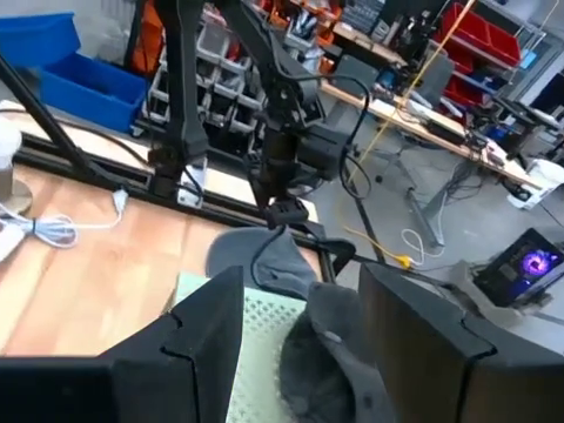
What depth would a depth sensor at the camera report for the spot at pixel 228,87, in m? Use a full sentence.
The distance from the camera to the spot at pixel 228,87 is 2.30 m.
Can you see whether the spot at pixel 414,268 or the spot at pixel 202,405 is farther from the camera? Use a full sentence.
When the spot at pixel 414,268 and the spot at pixel 202,405 are compared by camera distance, the farther is the spot at pixel 414,268.
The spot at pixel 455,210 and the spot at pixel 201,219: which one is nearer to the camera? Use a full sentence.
When the spot at pixel 455,210 and the spot at pixel 201,219 are compared by distance to the camera, the closer is the spot at pixel 201,219.
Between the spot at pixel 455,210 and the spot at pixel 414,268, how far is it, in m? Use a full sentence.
In the real scene, the spot at pixel 414,268 and the spot at pixel 455,210 are separated by 1.51 m, point to point.
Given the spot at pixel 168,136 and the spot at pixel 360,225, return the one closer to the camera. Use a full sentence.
Checking the spot at pixel 168,136 against the spot at pixel 360,225, the one with less depth is the spot at pixel 168,136.
